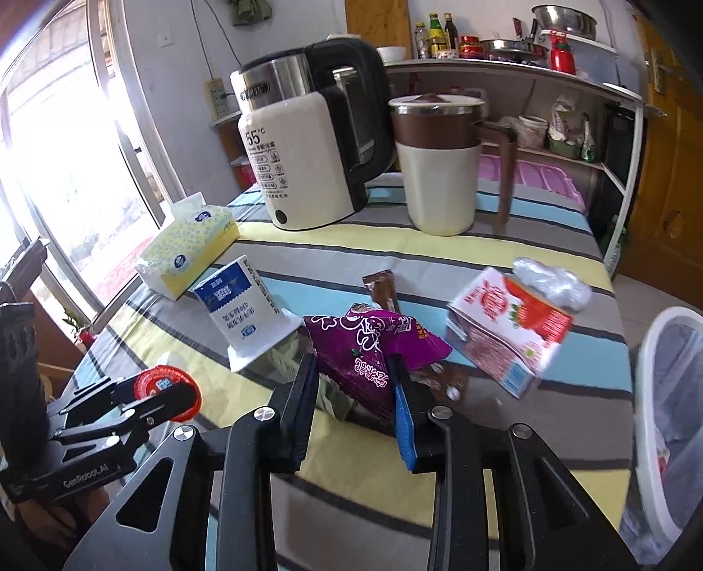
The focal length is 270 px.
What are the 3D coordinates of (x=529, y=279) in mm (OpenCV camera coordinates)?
(145, -13, 182)

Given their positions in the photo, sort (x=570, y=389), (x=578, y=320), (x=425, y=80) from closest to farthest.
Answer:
(x=570, y=389) < (x=578, y=320) < (x=425, y=80)

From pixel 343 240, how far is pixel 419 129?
0.473ft

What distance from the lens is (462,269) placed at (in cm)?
22.5

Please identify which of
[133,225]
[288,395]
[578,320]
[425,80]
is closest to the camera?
[288,395]

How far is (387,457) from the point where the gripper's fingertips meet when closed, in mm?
59

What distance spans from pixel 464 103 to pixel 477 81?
3.453 ft

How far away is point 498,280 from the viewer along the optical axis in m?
0.159

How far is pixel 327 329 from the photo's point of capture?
114mm

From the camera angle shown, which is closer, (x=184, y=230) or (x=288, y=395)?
(x=288, y=395)

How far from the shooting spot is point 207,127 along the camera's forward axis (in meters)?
1.013

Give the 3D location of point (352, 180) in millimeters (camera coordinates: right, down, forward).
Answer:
(3, -137, 302)

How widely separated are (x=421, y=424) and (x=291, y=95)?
30.8 cm

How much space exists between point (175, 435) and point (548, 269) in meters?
0.243

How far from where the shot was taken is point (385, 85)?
0.674 ft

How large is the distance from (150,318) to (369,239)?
286mm

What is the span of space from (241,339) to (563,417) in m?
0.217

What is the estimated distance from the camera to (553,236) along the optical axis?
0.228m

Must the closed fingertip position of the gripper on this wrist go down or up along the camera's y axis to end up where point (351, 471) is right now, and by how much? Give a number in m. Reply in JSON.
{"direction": "down", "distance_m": 0.064}

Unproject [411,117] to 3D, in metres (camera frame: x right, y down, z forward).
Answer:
(0.052, -0.150, 0.188)

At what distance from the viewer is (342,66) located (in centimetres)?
20.7

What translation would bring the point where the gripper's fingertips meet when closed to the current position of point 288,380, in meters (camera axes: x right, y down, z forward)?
(-0.045, 0.024, 0.054)

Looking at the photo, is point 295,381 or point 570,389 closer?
point 295,381

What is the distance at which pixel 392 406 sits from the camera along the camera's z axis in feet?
0.330

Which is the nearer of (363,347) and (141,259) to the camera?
(363,347)

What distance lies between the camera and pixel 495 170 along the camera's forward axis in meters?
0.781

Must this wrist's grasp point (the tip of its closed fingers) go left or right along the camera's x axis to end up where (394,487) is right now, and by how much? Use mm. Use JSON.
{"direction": "right", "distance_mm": 23}
